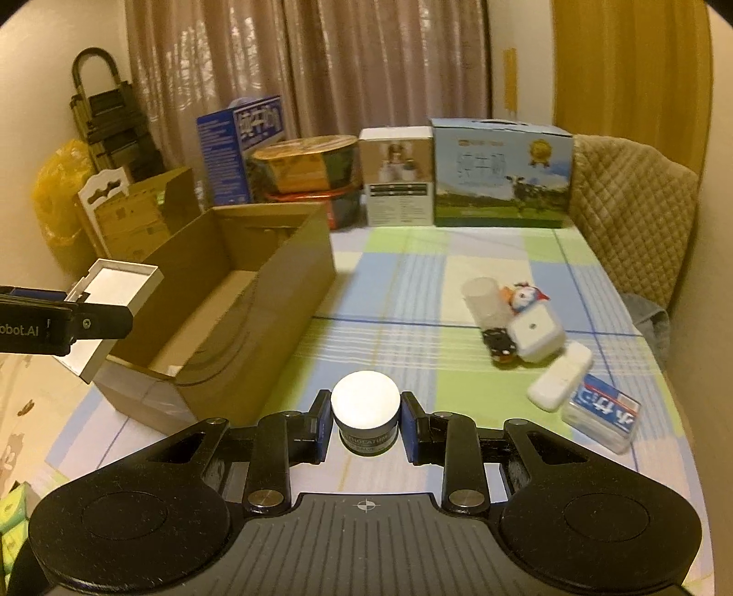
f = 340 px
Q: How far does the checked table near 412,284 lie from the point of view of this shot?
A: around 51.2 cm
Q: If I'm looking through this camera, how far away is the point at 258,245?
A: around 53.7 cm
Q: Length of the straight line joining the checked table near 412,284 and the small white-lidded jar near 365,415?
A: around 40.1 cm
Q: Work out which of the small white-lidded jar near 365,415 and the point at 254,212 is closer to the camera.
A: the small white-lidded jar near 365,415
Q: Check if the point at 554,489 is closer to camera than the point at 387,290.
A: yes
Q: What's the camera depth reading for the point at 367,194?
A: around 62.7 cm
